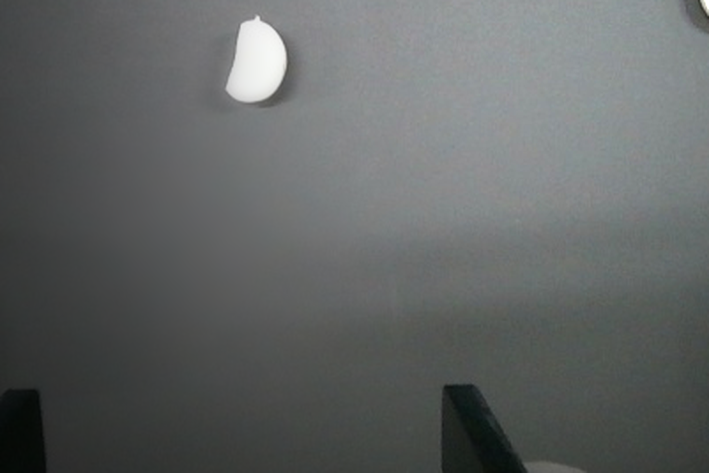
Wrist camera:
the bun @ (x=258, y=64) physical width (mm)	44
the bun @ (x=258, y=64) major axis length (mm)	65
